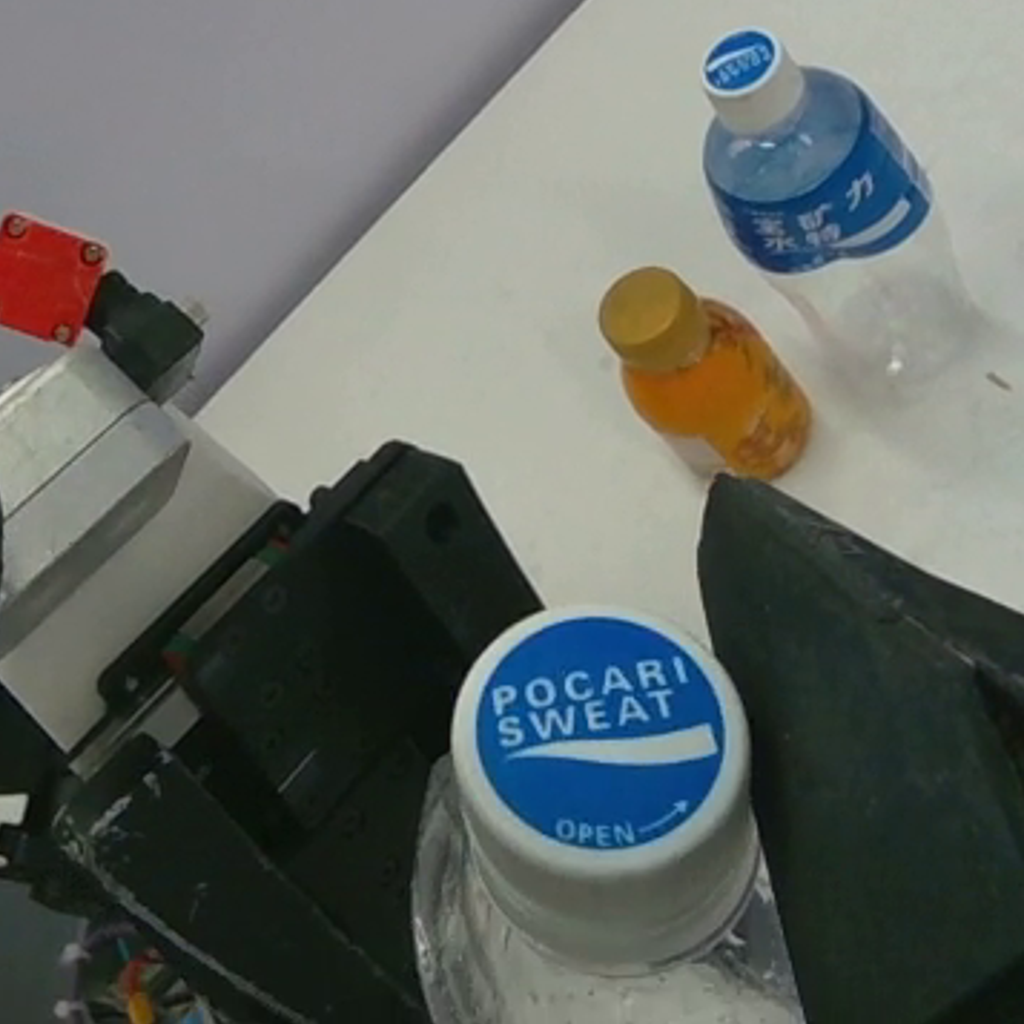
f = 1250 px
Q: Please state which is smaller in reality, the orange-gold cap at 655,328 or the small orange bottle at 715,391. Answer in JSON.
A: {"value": "orange-gold cap"}
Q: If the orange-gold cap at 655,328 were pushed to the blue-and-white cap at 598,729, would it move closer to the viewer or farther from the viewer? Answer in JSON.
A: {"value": "closer"}
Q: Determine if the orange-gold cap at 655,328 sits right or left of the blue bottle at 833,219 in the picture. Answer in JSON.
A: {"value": "left"}
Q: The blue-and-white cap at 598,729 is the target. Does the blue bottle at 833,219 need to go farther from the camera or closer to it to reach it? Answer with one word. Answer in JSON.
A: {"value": "closer"}
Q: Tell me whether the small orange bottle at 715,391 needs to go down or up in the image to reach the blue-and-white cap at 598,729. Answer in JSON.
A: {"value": "down"}
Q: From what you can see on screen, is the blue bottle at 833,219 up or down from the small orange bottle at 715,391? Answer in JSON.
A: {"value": "up"}
